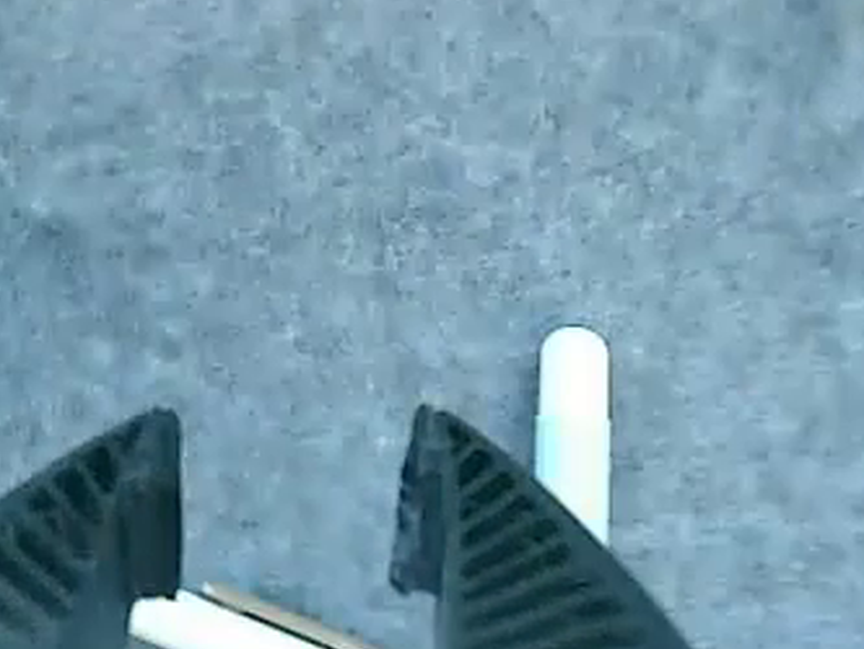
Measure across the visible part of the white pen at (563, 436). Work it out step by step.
Actual span ~ 1.3 cm
Edge pixels: (533, 436), (611, 436)
Span in the image = 611 - 533 = 78 px
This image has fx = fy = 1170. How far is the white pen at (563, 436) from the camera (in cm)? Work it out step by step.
Depth = focal length * actual span / span in the image = 1170 * 1.3 / 78 = 19.5 cm
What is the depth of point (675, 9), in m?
0.203
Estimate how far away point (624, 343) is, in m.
0.203
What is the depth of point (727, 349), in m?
0.199
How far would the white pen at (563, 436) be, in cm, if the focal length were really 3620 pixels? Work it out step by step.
Depth = focal length * actual span / span in the image = 3620 * 1.3 / 78 = 60.3 cm
